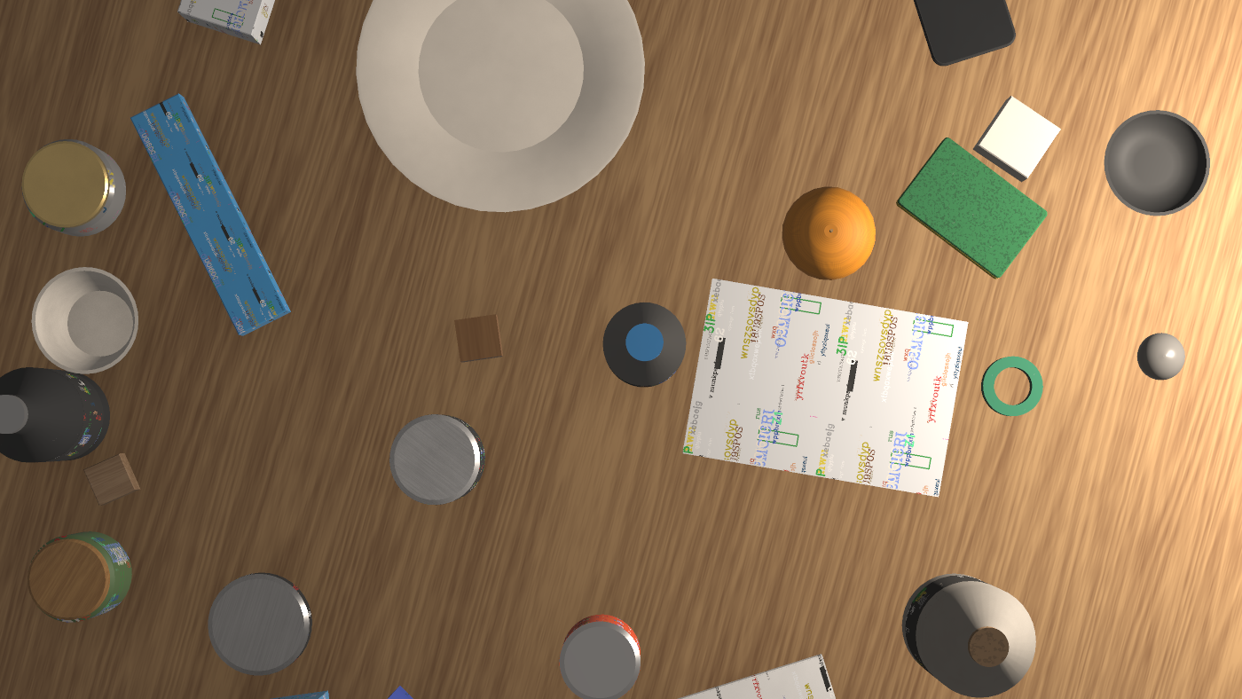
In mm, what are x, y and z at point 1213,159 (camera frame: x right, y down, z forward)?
(501, -161, 3143)

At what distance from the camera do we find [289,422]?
3141 millimetres

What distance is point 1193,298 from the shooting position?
10.305 feet

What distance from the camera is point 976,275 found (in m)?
3.14

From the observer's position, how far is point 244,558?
3139 millimetres

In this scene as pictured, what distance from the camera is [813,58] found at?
3146 mm

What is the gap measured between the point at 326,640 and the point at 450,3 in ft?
1.80

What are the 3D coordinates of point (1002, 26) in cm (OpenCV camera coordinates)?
(32.2, -27.3, 313.8)

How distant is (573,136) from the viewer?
3137 millimetres

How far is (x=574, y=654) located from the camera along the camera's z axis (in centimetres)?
301.4

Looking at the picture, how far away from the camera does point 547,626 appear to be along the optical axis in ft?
10.29

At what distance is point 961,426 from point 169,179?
69.8 cm

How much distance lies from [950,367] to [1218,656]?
1.095 ft

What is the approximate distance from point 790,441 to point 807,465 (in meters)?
0.03
